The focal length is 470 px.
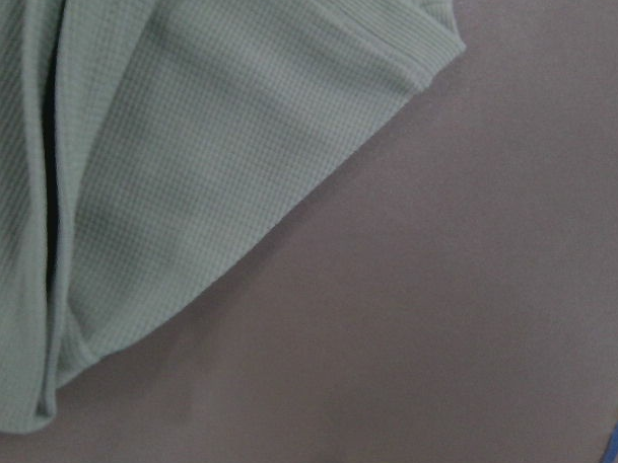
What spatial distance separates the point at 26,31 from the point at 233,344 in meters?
0.123

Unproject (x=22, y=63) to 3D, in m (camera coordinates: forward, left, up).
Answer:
(0.144, 0.088, 0.052)

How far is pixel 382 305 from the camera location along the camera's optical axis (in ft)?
0.618

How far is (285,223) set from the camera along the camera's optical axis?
0.571 ft

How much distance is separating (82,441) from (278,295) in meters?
0.085

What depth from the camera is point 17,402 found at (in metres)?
0.155

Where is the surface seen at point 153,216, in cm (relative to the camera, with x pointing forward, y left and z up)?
(16.0, 5.3, 0.5)

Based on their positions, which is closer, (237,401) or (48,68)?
(48,68)

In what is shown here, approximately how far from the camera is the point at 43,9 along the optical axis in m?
0.144

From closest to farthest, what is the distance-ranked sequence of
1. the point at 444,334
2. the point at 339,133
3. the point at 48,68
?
the point at 48,68 → the point at 339,133 → the point at 444,334

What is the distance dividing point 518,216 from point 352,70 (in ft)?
0.313

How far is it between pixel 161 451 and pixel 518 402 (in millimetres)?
153

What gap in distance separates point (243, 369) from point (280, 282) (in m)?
0.036

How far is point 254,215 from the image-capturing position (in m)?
0.169

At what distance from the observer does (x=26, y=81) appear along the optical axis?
14.4 cm

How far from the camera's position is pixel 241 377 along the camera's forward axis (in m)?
0.176

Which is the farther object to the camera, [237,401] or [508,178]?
[508,178]

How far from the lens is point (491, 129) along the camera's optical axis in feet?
0.636

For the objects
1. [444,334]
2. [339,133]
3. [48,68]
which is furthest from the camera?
[444,334]

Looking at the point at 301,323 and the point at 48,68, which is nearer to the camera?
the point at 48,68

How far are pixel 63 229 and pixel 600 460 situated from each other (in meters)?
0.260

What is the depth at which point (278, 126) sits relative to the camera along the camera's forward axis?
0.167 meters

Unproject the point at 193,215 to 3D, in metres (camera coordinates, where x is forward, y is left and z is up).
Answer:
(0.164, 0.040, 0.006)
